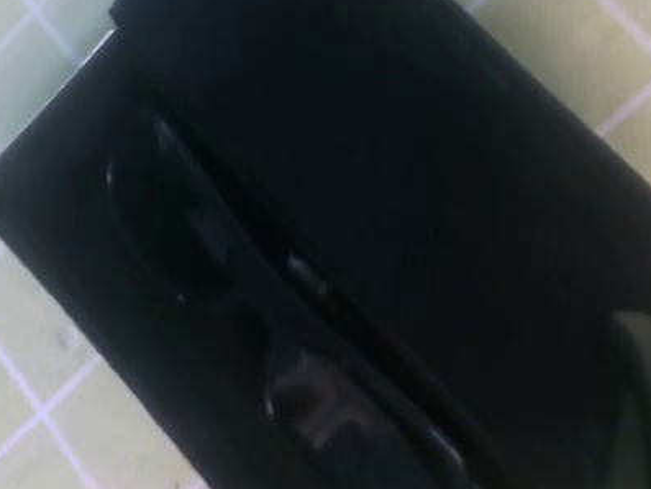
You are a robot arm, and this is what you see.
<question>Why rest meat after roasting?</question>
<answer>Resting helps the meat keep its juices when it is cut.</answer>
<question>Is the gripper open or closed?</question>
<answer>Can't tell from this view</answer>
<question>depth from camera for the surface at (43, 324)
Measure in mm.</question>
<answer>302</answer>
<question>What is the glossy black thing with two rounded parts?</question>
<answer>It looks like a pair of dark glasses.</answer>
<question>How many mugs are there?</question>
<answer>There are no mugs in view.</answer>
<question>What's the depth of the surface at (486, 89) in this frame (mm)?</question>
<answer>209</answer>
